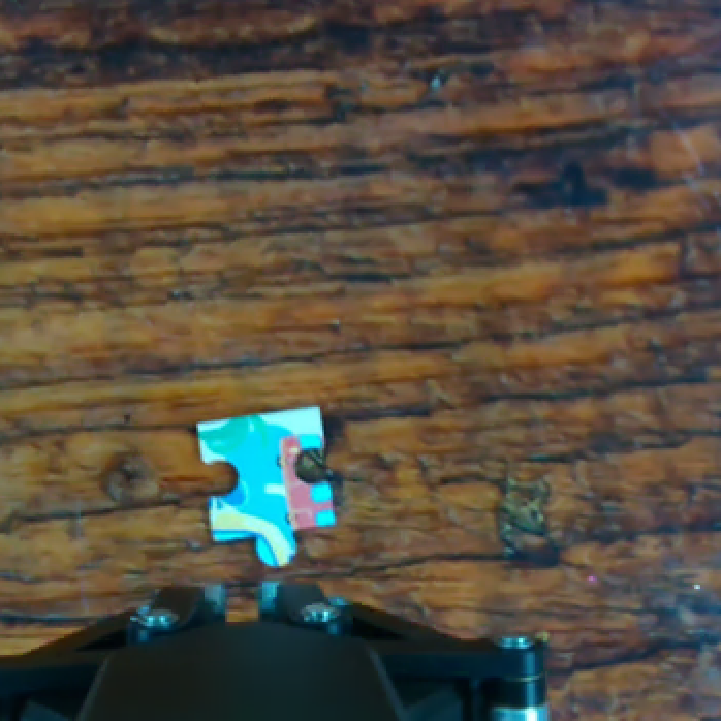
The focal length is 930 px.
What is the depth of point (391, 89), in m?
0.309
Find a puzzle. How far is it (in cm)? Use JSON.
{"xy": [275, 505], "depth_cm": 31.2}
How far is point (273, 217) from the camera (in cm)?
31.0
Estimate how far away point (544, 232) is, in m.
0.313
